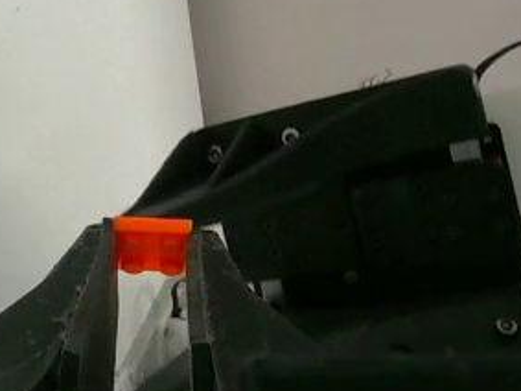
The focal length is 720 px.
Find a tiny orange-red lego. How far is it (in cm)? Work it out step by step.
Position in the image: (151, 244)
Endpoints: (151, 271), (153, 218)
Apparent span = √((153 - 151)² + (271 - 218)²) = 53 px
Physical span ≈ 1.1 cm
Distance from the camera = focal length · physical span / apparent span = 720 · 1.1 / 53 = 14.9 cm
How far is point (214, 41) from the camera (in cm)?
92.2
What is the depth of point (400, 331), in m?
0.222
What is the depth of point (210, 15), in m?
0.907
